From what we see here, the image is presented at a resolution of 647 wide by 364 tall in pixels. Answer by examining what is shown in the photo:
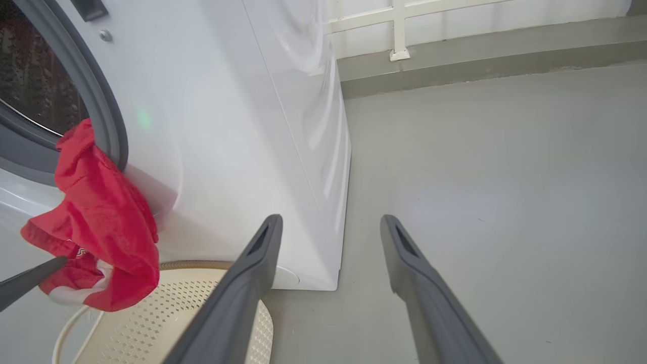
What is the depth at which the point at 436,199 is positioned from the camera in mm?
544

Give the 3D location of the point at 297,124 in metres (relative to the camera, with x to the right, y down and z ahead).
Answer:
(-0.030, -0.092, 0.284)

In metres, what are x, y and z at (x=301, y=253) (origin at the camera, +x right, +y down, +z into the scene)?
(-0.031, 0.071, 0.352)

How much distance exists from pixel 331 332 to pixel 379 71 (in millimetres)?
879

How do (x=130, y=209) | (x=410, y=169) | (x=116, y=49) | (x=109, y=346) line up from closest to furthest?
(x=116, y=49) < (x=130, y=209) < (x=109, y=346) < (x=410, y=169)

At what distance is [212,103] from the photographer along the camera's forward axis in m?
0.19

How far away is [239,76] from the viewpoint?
17.8 centimetres

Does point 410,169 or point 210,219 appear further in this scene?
point 410,169

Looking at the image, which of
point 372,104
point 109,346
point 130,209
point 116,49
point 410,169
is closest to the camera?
point 116,49

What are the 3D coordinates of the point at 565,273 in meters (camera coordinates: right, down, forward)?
(0.392, 0.113, 0.384)

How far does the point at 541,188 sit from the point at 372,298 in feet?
1.39

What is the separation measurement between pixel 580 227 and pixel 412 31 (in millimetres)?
898

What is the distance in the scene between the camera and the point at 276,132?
0.23m

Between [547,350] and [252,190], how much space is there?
446 millimetres

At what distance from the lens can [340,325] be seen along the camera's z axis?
417mm

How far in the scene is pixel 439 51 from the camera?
0.90m

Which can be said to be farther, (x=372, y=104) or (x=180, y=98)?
(x=372, y=104)

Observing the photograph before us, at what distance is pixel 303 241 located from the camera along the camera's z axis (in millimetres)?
325

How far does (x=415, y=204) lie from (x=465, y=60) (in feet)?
2.01

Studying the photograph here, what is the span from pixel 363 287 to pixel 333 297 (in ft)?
0.19

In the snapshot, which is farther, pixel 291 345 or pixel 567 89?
pixel 567 89

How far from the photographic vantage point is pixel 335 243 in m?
0.44

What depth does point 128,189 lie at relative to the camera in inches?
10.71
